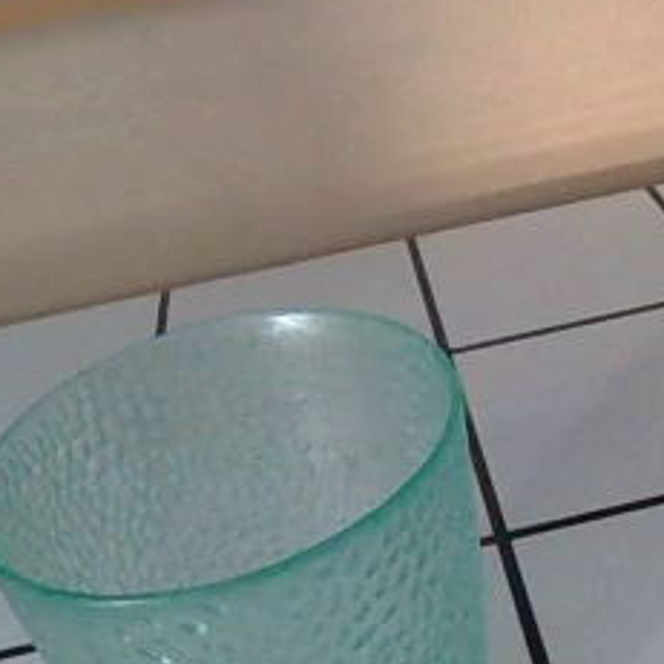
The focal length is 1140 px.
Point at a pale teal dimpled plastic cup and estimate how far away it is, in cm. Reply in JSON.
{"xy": [248, 613], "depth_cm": 14.9}
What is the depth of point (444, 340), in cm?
39.0
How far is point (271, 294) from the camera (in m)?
0.43
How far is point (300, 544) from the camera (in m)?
0.23
